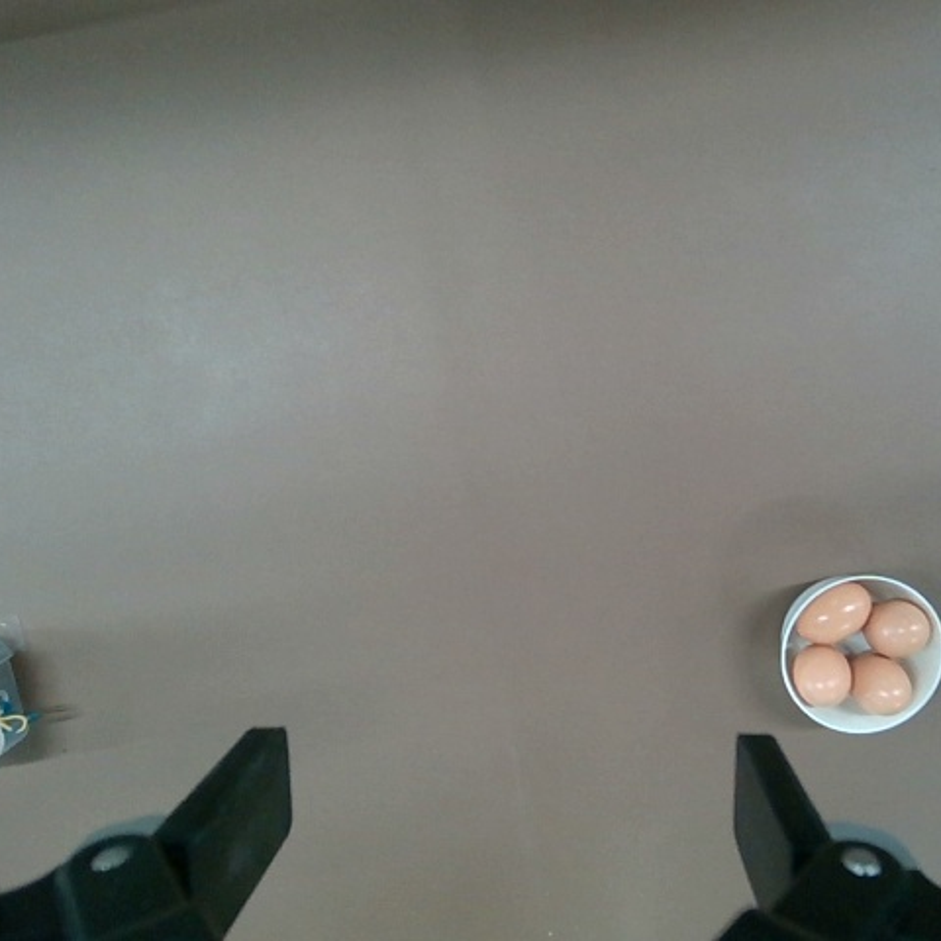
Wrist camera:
- Would a 500 mm advance of the TCP along its approach vector fall short of the egg @ (836, 612)?
- no
- Should you shift left or right to be lined up with the egg @ (836, 612)? Tell me briefly.
- Right.
